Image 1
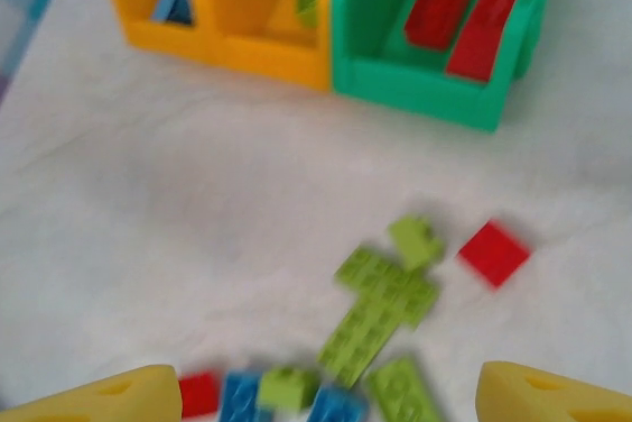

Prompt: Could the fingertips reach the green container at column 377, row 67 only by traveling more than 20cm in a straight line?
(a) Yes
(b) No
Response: (a) Yes

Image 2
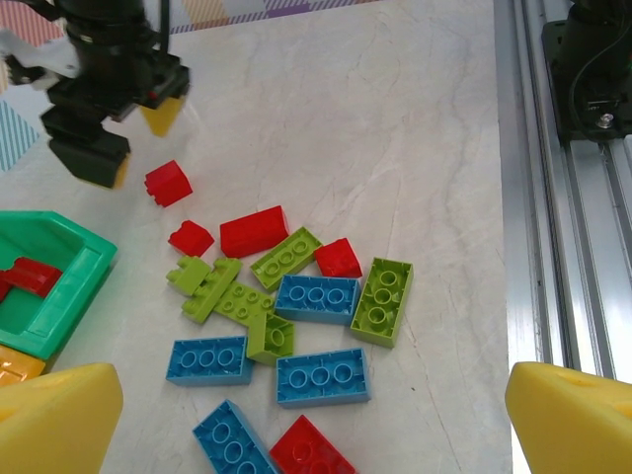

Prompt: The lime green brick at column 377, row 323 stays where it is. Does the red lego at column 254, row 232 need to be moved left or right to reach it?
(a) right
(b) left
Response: (a) right

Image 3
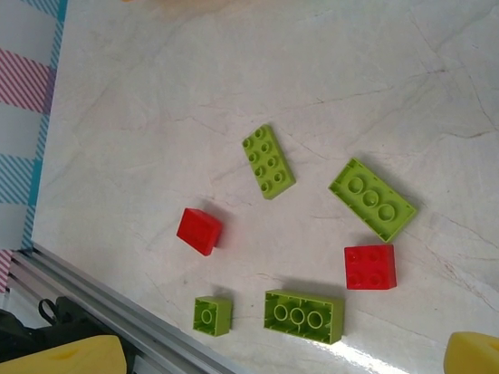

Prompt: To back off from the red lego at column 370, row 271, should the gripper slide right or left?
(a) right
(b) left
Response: (b) left

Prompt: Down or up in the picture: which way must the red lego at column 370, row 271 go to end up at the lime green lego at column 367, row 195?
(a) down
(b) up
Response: (b) up

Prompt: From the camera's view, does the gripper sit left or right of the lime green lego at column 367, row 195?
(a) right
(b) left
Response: (b) left

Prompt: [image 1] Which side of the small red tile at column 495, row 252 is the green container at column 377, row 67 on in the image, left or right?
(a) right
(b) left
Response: (b) left

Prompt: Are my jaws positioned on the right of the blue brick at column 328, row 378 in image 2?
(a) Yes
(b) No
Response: (b) No

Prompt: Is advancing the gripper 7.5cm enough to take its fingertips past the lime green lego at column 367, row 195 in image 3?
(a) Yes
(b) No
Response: (b) No

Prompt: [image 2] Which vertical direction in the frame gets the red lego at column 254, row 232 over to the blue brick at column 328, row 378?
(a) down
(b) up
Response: (a) down

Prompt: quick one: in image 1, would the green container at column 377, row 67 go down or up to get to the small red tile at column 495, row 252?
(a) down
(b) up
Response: (a) down

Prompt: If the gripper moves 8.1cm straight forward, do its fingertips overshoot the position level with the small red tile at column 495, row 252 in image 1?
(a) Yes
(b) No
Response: (b) No

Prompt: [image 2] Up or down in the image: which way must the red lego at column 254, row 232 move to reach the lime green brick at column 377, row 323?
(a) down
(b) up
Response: (a) down

